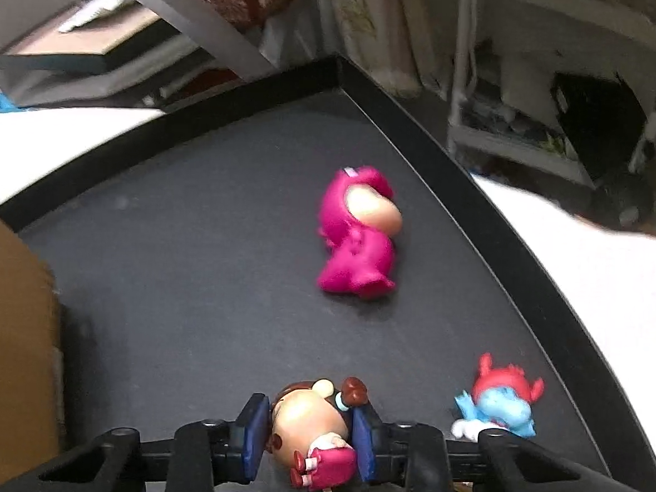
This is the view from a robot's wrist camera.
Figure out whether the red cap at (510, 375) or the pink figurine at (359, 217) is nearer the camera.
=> The red cap.
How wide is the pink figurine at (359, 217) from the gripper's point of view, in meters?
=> Roughly 0.040 m.
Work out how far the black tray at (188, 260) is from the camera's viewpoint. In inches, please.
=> Roughly 9.0 in.
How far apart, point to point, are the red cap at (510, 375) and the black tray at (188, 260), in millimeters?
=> Roughly 177 mm.
